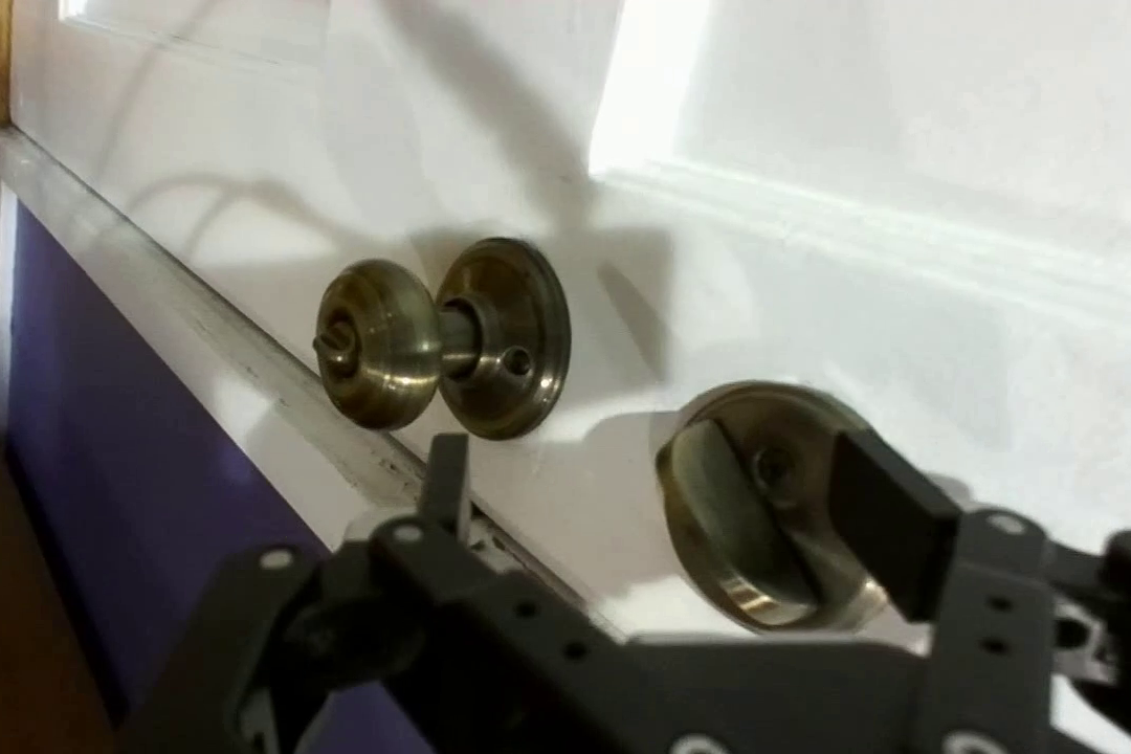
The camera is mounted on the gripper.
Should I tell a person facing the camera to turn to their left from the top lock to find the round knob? No
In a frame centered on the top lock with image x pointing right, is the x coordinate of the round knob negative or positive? Negative
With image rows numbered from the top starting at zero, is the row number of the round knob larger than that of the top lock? No
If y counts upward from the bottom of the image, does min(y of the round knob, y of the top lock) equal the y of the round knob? No
